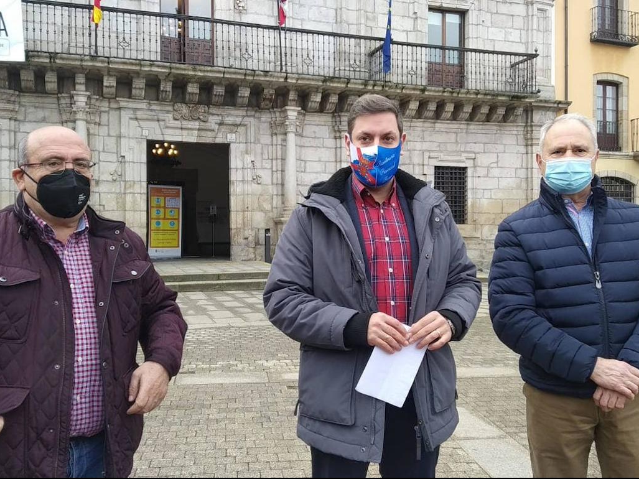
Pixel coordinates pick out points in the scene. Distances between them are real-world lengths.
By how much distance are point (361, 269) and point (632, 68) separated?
68.9ft

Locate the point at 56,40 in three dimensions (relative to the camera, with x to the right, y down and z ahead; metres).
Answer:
(-6.58, -4.97, 12.81)

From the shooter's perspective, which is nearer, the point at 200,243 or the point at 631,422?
the point at 631,422

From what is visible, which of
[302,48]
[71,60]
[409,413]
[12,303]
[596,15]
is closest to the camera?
[12,303]

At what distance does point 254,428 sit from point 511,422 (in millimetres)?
2057

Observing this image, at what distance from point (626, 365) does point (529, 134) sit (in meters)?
16.7

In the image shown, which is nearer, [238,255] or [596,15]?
[238,255]

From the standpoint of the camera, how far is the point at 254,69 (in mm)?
14051

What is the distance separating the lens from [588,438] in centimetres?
242

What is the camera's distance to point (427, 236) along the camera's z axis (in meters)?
2.20

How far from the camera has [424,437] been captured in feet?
6.68

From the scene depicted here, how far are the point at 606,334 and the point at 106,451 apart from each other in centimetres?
216

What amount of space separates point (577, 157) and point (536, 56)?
16.1 meters

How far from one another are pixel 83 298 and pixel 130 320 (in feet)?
0.67

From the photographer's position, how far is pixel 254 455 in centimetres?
357

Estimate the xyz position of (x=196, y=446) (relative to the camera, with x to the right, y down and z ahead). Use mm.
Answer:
(-880, 1482, 3721)

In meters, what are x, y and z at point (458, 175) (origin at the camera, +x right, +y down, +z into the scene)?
(4.47, -2.05, 17.08)

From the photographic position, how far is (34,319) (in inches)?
72.9

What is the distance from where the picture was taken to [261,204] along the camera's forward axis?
1496 centimetres

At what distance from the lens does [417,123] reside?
16423 mm

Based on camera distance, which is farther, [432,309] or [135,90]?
[135,90]

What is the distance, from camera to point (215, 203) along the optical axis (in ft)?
64.7

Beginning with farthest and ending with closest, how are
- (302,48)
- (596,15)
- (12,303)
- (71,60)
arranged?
(596,15)
(302,48)
(71,60)
(12,303)
